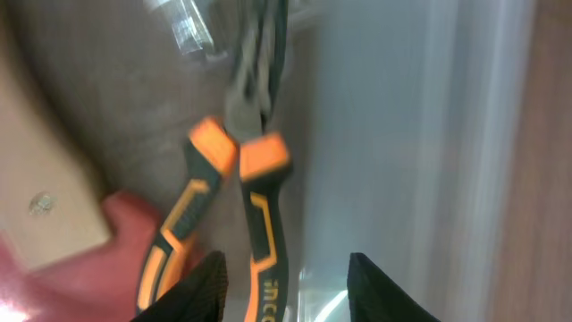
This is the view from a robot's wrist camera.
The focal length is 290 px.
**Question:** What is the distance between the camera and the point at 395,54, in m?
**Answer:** 0.170m.

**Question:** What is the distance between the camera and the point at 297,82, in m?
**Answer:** 0.157m.

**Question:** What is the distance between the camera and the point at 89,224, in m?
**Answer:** 0.129m.

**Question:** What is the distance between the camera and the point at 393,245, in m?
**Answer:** 0.184m.

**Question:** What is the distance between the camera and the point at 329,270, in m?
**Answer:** 0.175m.

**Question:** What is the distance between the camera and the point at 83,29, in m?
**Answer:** 0.131m.

